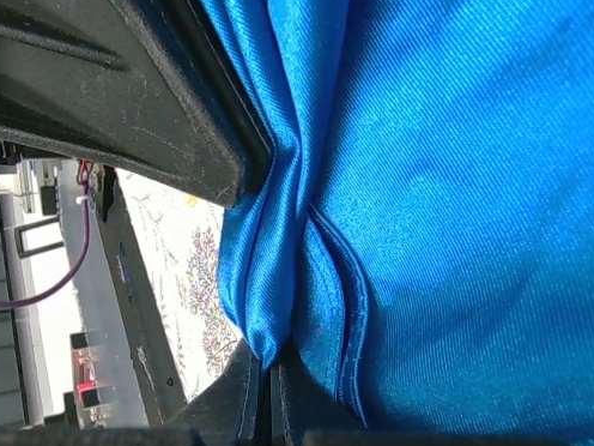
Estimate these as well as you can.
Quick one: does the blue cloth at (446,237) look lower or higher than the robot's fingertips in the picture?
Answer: higher
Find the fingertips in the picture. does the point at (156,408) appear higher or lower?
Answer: lower
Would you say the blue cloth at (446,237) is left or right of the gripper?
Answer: right
